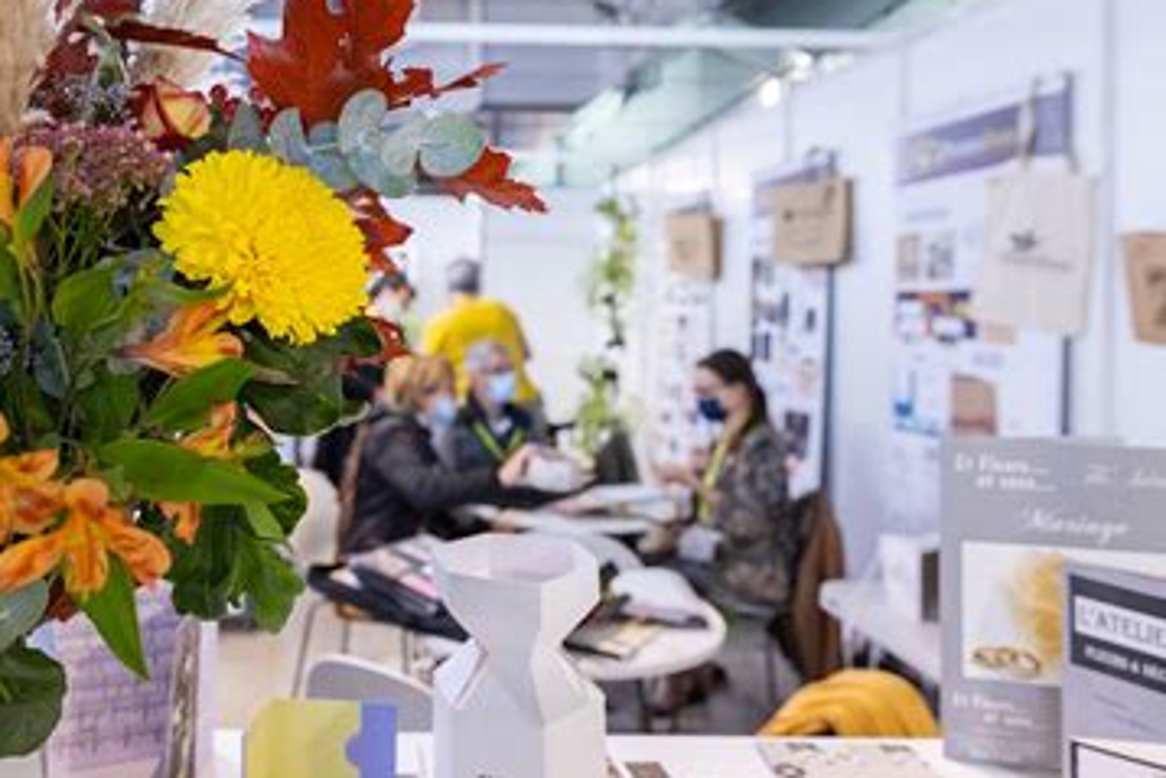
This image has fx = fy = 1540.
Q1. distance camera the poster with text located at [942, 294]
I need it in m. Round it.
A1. Somewhere near 4.93 m.

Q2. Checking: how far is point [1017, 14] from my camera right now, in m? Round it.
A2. I'd estimate 4.54 m.

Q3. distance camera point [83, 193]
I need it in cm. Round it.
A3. 177 cm, roughly.

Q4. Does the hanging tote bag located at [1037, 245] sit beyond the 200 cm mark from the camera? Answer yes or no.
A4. yes

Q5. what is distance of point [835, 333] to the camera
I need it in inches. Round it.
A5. About 233 in from the camera.

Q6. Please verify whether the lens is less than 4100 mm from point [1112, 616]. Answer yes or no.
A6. yes

